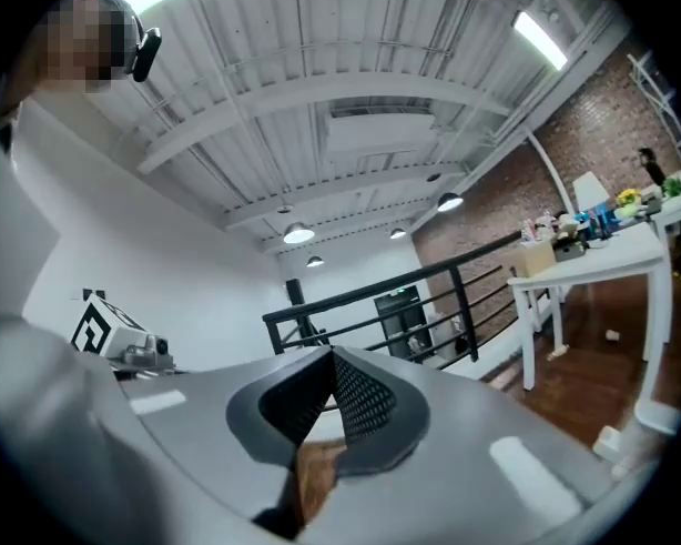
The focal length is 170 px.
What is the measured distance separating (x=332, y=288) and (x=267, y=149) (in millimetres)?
4790

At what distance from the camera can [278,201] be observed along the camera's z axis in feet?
9.37

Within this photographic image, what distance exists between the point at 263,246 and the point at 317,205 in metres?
2.14

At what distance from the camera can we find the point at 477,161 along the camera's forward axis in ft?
9.34

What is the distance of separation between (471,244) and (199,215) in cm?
609.9

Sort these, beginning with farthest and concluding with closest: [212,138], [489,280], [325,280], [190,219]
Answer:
1. [325,280]
2. [489,280]
3. [190,219]
4. [212,138]

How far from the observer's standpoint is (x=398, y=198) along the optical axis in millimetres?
4559

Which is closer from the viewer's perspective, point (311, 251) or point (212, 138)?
point (212, 138)

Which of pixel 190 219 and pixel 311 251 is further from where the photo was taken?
pixel 311 251

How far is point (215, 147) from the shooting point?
1.45m

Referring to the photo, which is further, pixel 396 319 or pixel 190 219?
pixel 396 319

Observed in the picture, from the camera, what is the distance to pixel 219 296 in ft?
7.52

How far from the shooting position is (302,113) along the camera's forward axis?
1.46 metres

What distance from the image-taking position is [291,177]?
8.324 feet

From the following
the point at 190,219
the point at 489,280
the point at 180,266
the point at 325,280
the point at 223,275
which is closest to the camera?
the point at 180,266

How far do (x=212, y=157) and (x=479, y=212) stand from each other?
5.43m

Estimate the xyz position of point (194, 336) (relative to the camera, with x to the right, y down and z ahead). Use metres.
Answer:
(-1.768, 0.815, 1.593)

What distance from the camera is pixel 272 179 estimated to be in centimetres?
231.0

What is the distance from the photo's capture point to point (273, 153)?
6.314ft

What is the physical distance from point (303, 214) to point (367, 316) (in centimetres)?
418.9

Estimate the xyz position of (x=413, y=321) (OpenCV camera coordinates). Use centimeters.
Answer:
(303.4, 206.1, 662.8)

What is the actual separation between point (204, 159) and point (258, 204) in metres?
1.36

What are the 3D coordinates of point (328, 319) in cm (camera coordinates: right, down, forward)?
(-41.4, 167.6, 591.4)
